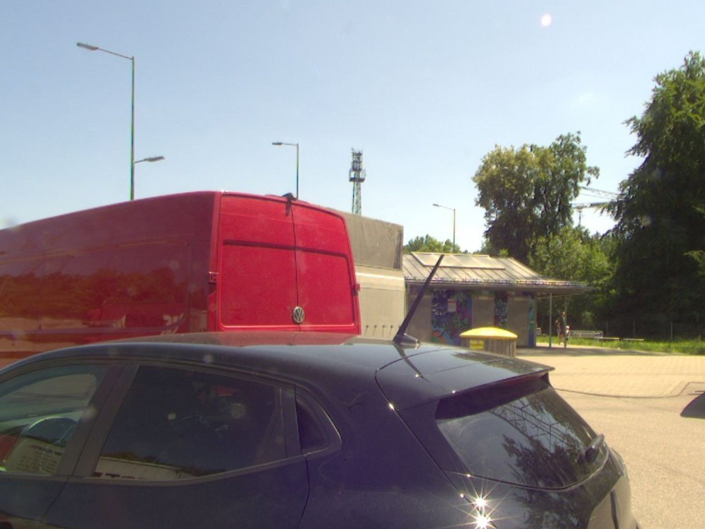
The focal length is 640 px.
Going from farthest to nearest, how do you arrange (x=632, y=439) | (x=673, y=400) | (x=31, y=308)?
(x=673, y=400) → (x=632, y=439) → (x=31, y=308)

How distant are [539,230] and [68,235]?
2354 inches

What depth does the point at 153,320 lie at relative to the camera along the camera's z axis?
17.6 feet

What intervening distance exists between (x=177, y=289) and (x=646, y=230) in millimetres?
51164

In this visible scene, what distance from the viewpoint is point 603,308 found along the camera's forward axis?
59594mm

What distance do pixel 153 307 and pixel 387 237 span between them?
4.51m

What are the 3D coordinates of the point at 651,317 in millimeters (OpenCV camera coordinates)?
(25036, 4169, 51675)

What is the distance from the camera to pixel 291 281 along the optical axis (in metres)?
5.56

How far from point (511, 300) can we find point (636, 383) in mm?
14893

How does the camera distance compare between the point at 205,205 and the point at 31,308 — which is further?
the point at 31,308

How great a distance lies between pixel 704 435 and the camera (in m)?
8.02

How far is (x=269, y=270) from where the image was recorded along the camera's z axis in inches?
213

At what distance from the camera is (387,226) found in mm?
9307

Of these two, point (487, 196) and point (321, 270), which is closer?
point (321, 270)

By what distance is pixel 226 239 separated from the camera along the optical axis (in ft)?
16.9

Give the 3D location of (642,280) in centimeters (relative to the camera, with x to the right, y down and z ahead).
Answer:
(2631, 132, 5626)

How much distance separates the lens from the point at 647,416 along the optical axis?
9.74 m

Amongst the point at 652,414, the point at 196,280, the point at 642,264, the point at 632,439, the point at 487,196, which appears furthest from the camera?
the point at 487,196

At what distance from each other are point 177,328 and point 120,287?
3.09 feet

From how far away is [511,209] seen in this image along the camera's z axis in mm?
62646

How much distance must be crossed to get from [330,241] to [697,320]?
48.3 m

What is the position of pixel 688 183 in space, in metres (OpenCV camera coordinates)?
(27.30, -6.37, 50.70)

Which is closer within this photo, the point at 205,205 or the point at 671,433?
the point at 205,205
